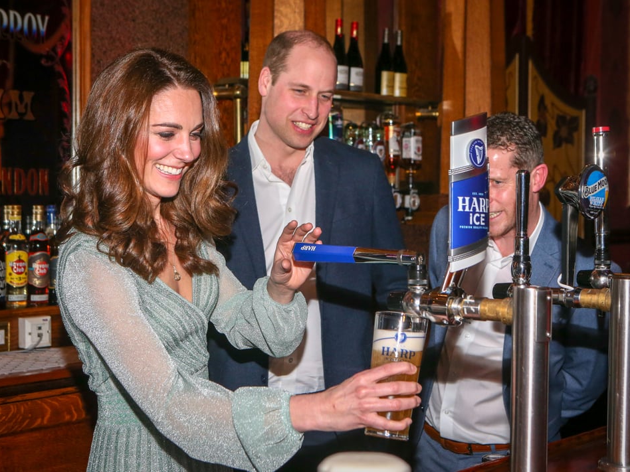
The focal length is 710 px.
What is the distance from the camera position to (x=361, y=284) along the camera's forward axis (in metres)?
2.56

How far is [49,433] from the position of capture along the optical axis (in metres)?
2.45

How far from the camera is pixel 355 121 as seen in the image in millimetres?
3582

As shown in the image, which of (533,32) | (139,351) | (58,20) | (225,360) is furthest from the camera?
(533,32)

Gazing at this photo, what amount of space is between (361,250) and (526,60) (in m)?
4.58

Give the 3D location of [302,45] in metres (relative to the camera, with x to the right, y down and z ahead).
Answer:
(-0.05, -0.68, 2.54)

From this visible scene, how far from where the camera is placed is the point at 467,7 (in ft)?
11.1

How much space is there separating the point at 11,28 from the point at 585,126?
427 centimetres

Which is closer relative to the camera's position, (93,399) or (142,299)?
(142,299)

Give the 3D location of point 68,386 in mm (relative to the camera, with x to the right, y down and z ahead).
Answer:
(-858, 526, 2473)

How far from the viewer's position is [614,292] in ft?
4.11

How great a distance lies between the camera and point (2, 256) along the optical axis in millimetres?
2863

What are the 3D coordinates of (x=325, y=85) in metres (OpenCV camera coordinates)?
(0.04, -0.55, 2.56)

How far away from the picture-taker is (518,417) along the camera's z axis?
107cm

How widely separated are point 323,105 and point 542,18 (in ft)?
11.5

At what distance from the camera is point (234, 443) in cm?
126

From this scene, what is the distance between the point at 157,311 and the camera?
1567 millimetres

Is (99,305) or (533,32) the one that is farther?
(533,32)

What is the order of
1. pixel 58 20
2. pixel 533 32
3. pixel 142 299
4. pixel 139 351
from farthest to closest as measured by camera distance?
pixel 533 32 → pixel 58 20 → pixel 142 299 → pixel 139 351

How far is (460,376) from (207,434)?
1.13 meters

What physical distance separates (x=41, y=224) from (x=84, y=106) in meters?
0.55

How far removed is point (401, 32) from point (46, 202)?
1982 millimetres

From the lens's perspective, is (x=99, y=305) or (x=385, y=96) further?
(x=385, y=96)
